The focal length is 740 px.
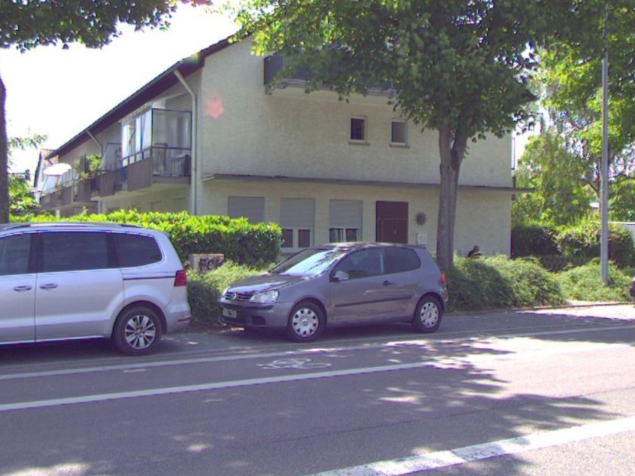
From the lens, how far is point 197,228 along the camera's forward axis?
17555 mm

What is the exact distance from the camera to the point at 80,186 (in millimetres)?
32846

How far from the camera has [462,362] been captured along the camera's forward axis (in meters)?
9.04

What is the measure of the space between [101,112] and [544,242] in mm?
19005

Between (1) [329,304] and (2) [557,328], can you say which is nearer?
(1) [329,304]

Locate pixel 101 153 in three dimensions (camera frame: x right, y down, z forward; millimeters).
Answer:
(-9225, -3486, 30757)

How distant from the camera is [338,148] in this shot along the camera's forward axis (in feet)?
81.5

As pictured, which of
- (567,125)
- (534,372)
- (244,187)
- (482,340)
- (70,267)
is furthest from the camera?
(567,125)

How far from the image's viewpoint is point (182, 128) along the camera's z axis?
2386 cm

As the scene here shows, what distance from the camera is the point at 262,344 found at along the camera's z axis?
413 inches

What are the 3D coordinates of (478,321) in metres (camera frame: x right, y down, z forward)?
(2.90, 1.46, 13.94)

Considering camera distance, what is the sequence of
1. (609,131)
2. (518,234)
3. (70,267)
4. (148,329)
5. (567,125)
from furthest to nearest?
1. (567,125)
2. (518,234)
3. (609,131)
4. (148,329)
5. (70,267)

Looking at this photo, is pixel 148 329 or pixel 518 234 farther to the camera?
pixel 518 234

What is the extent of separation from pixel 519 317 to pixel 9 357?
9715 millimetres

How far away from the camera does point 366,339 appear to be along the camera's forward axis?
11171 millimetres

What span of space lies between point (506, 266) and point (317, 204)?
26.1 ft

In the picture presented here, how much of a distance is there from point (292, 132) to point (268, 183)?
1.82 m

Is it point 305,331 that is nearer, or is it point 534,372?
point 534,372

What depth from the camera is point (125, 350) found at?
9606 mm

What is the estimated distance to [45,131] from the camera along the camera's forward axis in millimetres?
15618

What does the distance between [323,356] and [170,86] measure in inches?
698

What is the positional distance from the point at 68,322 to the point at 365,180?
1610cm

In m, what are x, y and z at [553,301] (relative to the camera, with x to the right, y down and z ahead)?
(5.41, 1.42, 17.93)
